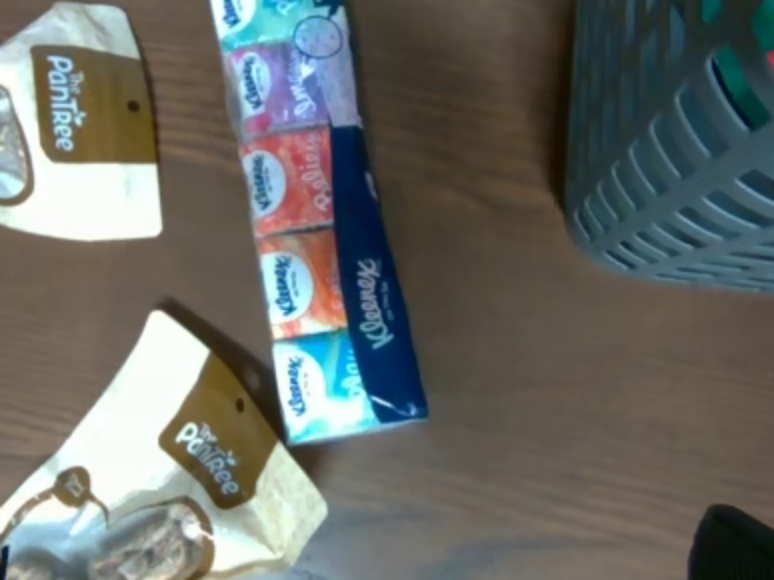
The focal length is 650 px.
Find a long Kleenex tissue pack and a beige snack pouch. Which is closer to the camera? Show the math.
Long Kleenex tissue pack: pixel (349, 379), depth ≈ 32.3 cm
Beige snack pouch: pixel (7, 141), depth ≈ 37.5 cm
Depths: 32.3 < 37.5
Closer: long Kleenex tissue pack
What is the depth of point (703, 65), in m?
0.19
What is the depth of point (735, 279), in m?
0.31
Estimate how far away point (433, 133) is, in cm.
40.3
